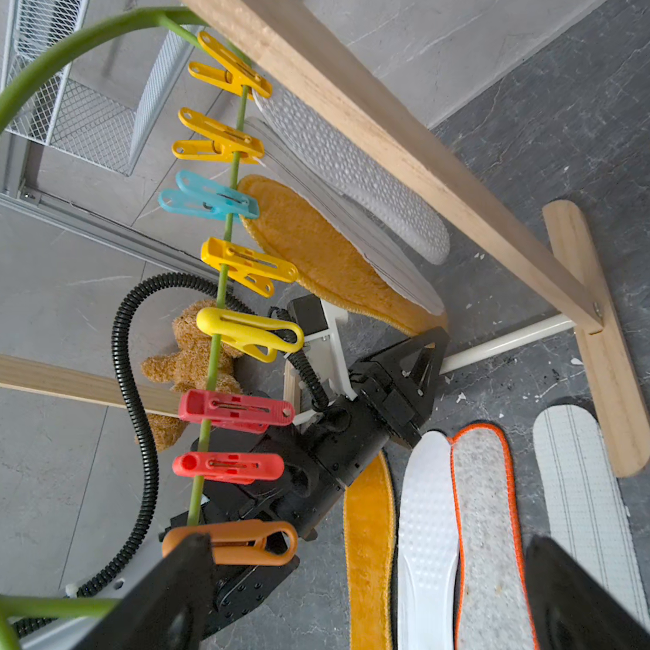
* **the blue clip at pixel (204, 199) position wrt fingertips:** left: 3.9 inches, up: 1.9 inches and forward: 6.6 inches
* **lateral move to align with the yellow clip at pixel (243, 329):** left: 2.9 inches
* **fingertip plane to the yellow clip at pixel (243, 329):** 5.2 inches
